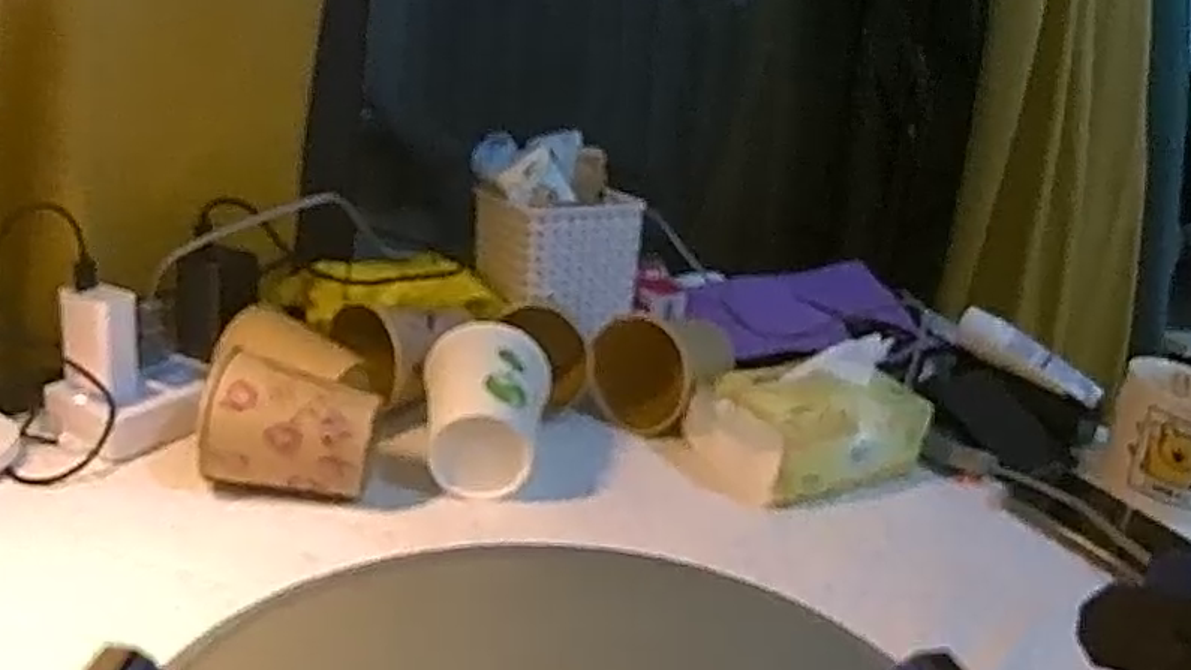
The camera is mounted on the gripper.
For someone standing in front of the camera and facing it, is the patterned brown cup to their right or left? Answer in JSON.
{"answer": "right"}
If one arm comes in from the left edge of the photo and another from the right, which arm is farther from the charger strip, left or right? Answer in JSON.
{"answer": "right"}
